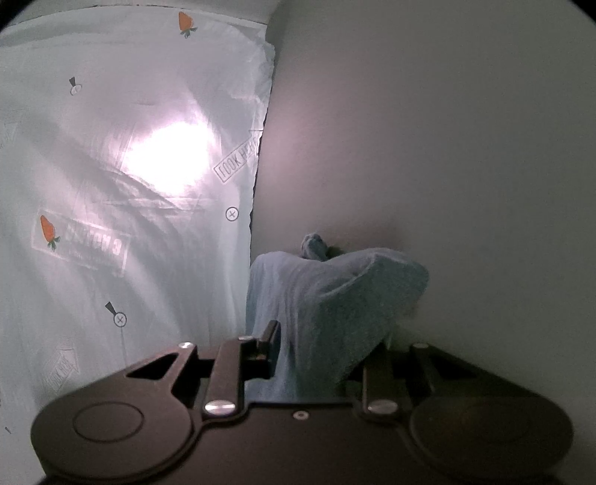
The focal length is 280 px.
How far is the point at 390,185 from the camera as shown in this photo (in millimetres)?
247

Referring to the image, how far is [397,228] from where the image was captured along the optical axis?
0.793 feet

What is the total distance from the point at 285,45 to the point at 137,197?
41.9 cm

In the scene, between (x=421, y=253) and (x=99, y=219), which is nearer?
(x=421, y=253)

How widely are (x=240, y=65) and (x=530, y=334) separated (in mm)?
660

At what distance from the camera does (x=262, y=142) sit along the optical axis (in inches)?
20.60

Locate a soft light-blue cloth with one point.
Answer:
(335, 298)

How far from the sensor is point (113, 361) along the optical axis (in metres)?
0.447

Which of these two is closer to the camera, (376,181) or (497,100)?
(497,100)

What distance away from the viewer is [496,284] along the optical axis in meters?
0.157

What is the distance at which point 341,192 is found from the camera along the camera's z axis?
0.314 metres

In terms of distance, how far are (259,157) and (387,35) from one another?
14.70 inches

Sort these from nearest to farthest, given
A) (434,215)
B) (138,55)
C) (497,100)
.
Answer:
(497,100), (434,215), (138,55)

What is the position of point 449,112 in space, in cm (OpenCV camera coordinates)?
(11.9, -11.8, 18.0)

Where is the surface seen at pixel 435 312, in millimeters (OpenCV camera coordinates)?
(107, 44, 204)

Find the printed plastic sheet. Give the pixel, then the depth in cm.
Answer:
(111, 186), 42.0 cm

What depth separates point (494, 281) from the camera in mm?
158

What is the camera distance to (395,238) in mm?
244

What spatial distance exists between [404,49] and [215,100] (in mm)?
417
